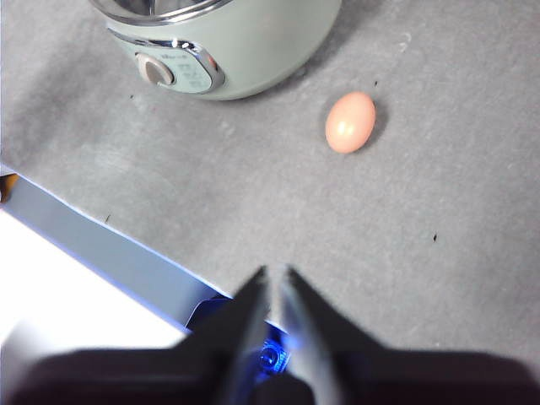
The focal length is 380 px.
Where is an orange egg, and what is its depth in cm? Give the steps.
Location: (351, 117)
Opposite edges: (335, 151), (364, 93)
Size in pixels = sqrt((364 - 335)**2 + (151 - 93)**2) = 65 px
Actual size ~ 5.8 cm
Distance from the camera = focal length * actual size / size in pixels = 380 * 5.8 / 65 = 33.9 cm
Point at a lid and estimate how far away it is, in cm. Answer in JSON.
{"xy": [124, 14], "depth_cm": 33.2}
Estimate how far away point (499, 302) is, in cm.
30.0
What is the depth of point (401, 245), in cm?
33.4
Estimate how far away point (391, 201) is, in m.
0.348
